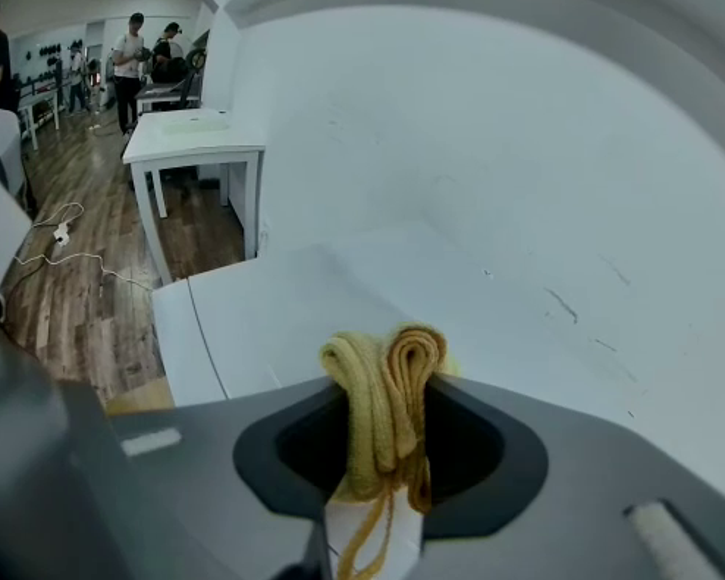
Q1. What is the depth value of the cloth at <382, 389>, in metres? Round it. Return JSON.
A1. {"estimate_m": 0.09}

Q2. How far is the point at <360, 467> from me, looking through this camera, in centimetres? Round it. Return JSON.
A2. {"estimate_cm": 9}

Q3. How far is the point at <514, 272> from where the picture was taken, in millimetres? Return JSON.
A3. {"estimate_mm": 320}

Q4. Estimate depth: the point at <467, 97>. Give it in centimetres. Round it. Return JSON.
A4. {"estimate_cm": 27}

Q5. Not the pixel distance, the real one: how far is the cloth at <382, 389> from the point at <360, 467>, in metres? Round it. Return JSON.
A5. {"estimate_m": 0.04}

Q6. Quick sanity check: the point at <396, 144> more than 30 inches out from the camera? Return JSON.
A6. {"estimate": false}

